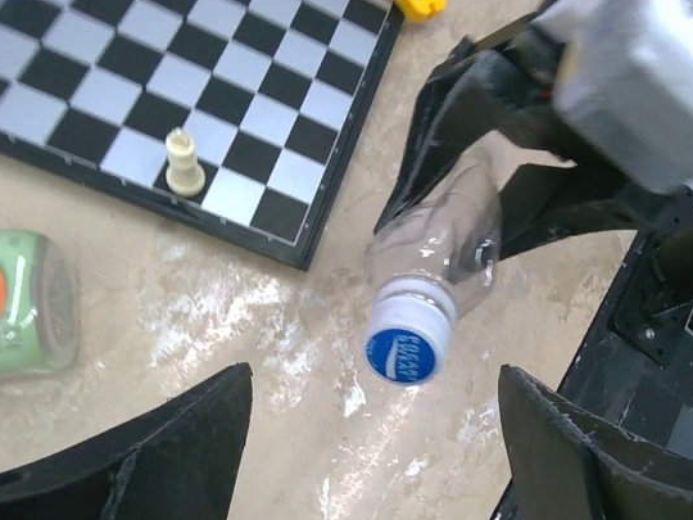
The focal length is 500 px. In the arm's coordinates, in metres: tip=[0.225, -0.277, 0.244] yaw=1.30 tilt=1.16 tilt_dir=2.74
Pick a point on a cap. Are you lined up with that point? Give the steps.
Cap: pixel (413, 317)
Spot straight below the gripper: (294, 418)
Gap right in the picture ≈ 0.016 m
Gap up in the picture ≈ 0.021 m
Picture right, in the arm's axes = (cos(yaw), sin(yaw)) = (cos(1.30), sin(1.30)) = (0.267, 0.964)
Picture up, in the arm's axes = (-sin(yaw), cos(yaw)) = (-0.964, 0.267)
Move = gap right * picture right + gap up * picture up = 0.016 * (0.267, 0.964) + 0.021 * (-0.964, 0.267) = (-0.016, 0.021) m
New position = tip + move = (0.225, -0.277) + (-0.016, 0.021) = (0.209, -0.256) m
Distance to move = sqrt((-0.016)^2 + 0.021^2) = 0.026 m
Lined up (within 0.02 m)? 0.026 >= 0.02, so no
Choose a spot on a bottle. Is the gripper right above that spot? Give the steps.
Bottle: pixel (431, 262)
Spot straight below the gripper: (294, 418)
Gap right in the picture ≈ 0.027 m
Gap up in the picture ≈ 0.047 m
Picture right, in the arm's axes = (cos(yaw), sin(yaw)) = (cos(1.30), sin(1.30)) = (0.267, 0.964)
Picture up, in the arm's axes = (-sin(yaw), cos(yaw)) = (-0.964, 0.267)
Move = gap right * picture right + gap up * picture up = 0.027 * (0.267, 0.964) + 0.047 * (-0.964, 0.267) = (-0.038, 0.039) m
New position = tip + move = (0.225, -0.277) + (-0.038, 0.039) = (0.187, -0.238) m
Distance to move = sqrt((-0.038)^2 + 0.039^2) = 0.054 m
Lined up (within 0.02 m)? 0.054 >= 0.02, so no
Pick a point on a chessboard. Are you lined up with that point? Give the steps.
Chessboard: pixel (266, 69)
Spot straight below the gripper: (294, 418)
Gap right in the picture ≈ -0.041 m
Gap up in the picture ≈ 0.269 m
Picture right, in the arm's axes = (cos(yaw), sin(yaw)) = (cos(1.30), sin(1.30)) = (0.267, 0.964)
Picture up, in the arm's axes = (-sin(yaw), cos(yaw)) = (-0.964, 0.267)
Move = gap right * picture right + gap up * picture up = -0.041 * (0.267, 0.964) + 0.269 * (-0.964, 0.267) = (-0.270, 0.032) m
New position = tip + move = (0.225, -0.277) + (-0.270, 0.032) = (-0.045, -0.245) m
Distance to move = sqrt((-0.270)^2 + 0.032^2) = 0.272 m
Lined up (within 0.02 m)? 0.272 >= 0.02, so no
